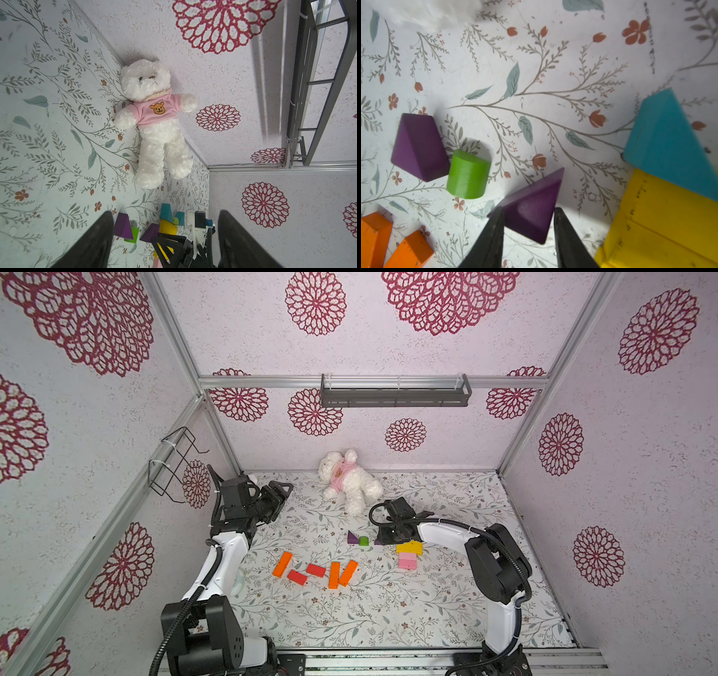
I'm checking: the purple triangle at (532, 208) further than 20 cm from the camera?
Nope
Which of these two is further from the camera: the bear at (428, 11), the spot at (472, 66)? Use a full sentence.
Depth comparison of the bear at (428, 11) and the spot at (472, 66): the farther is the spot at (472, 66).
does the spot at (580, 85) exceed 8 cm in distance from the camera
Yep
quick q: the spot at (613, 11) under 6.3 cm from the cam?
Nope
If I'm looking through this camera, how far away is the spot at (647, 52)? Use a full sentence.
Judging by eye, the spot at (647, 52) is 10.6 cm from the camera.
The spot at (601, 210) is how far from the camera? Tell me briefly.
The camera depth at the spot at (601, 210) is 11.4 cm.
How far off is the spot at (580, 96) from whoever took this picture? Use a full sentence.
The estimated depth of the spot at (580, 96) from the camera is 11.5 cm.
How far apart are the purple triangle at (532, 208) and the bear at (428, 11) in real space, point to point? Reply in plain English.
Straight-line distance, the purple triangle at (532, 208) to the bear at (428, 11): 13.0 cm.
